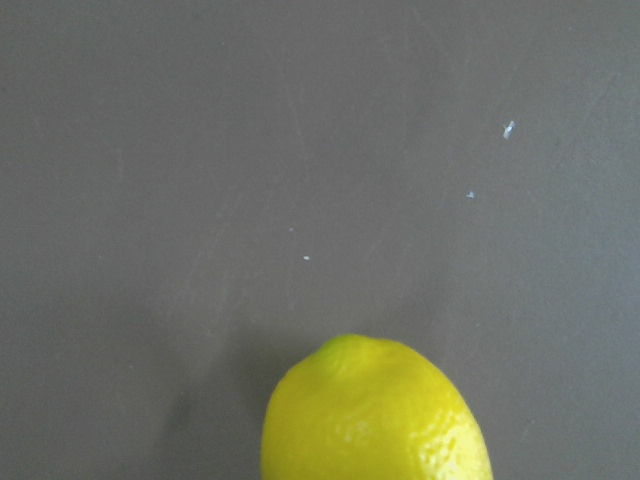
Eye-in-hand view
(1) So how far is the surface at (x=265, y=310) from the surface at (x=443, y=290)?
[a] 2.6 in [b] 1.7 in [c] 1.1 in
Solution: a
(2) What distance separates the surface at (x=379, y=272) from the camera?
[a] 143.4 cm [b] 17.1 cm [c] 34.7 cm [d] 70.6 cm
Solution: b
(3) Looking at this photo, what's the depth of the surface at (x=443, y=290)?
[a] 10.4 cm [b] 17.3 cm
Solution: b
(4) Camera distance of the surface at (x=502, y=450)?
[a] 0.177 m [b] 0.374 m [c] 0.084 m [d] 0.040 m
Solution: a
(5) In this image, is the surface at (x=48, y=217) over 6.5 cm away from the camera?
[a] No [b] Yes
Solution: b
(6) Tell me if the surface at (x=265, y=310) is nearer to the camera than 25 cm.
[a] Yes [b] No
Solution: a
